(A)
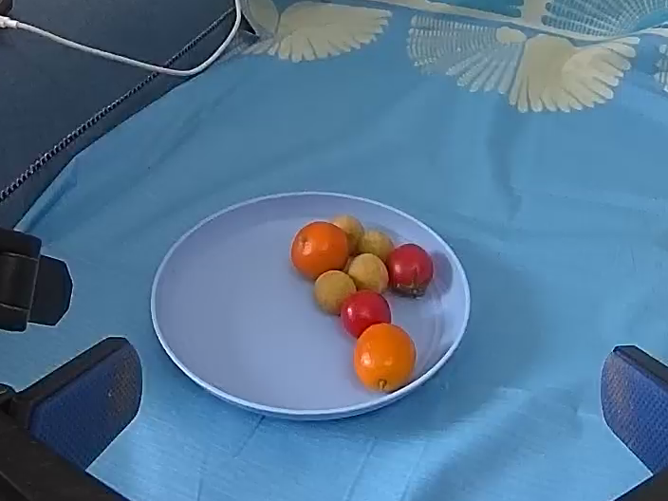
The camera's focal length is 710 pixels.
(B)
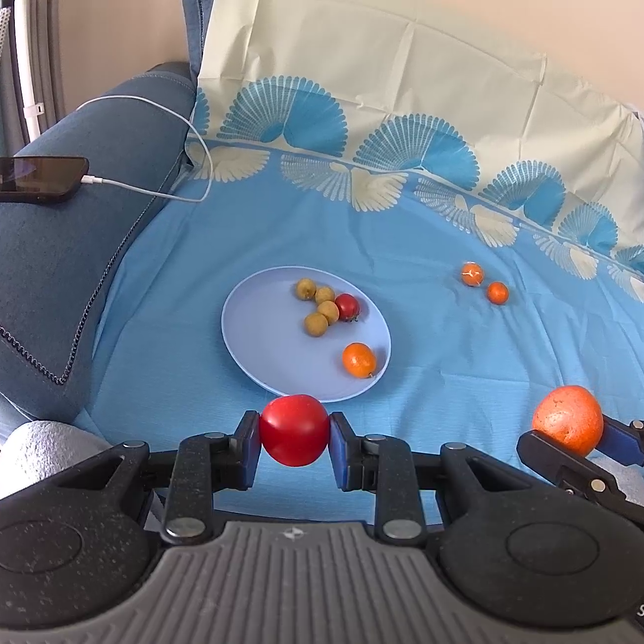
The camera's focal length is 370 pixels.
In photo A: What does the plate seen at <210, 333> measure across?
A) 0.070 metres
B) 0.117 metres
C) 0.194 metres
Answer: C
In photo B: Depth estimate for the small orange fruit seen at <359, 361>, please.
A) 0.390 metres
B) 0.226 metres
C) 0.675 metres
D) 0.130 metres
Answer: A
